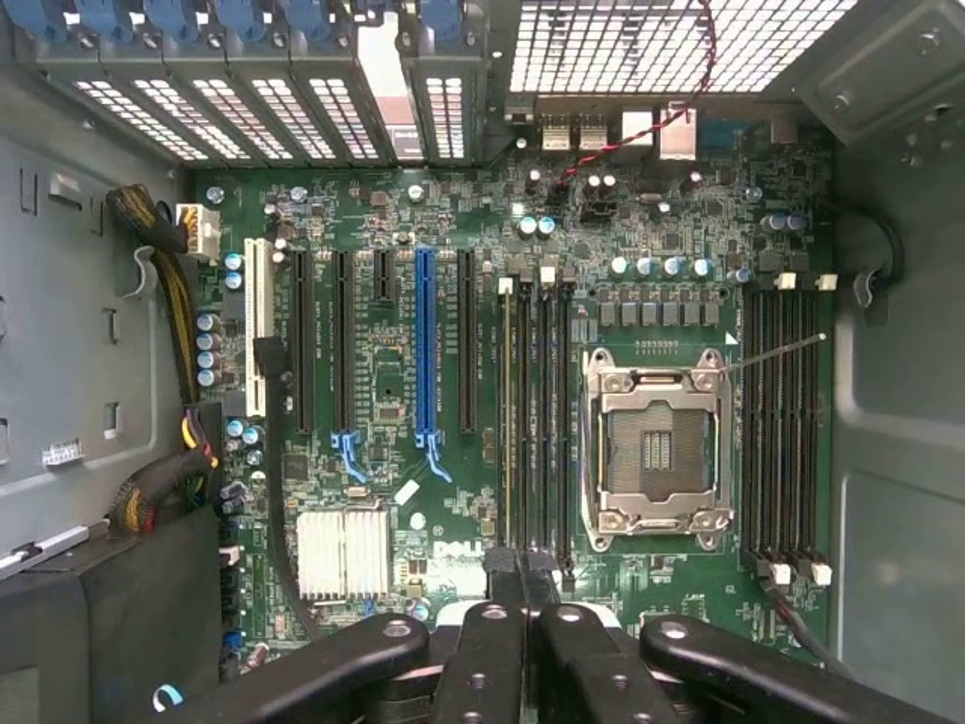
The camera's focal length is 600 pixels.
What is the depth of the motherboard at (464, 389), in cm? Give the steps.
Real size ≈ 31.8 cm
Edges: (203, 391), (829, 387)
Size in the image = √((829 - 203)² + (391 - 387)²) = 626 px
Distance from the camera = focal length × real size / size in the image = 600 × 31.8 / 626 = 30.5 cm
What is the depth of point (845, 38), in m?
0.210
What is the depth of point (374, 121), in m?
0.240
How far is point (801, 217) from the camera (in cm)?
29.2
